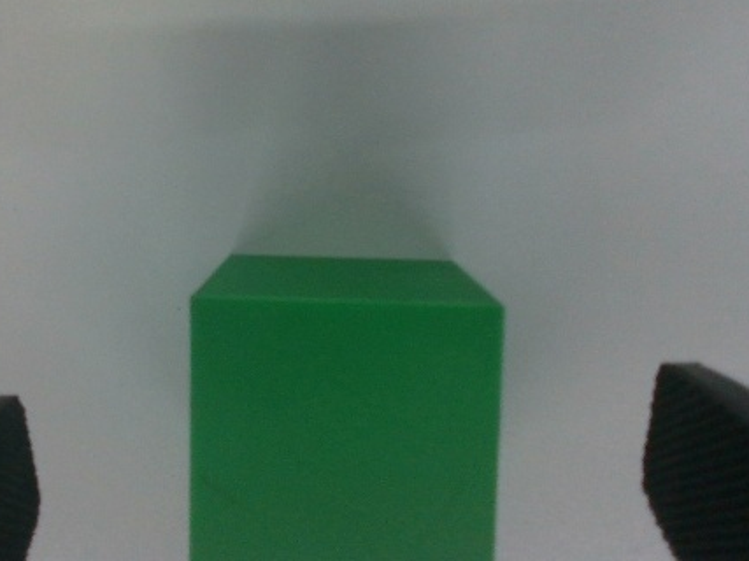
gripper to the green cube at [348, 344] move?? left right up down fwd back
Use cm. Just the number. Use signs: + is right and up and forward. 0.3, 0.6, 1.9
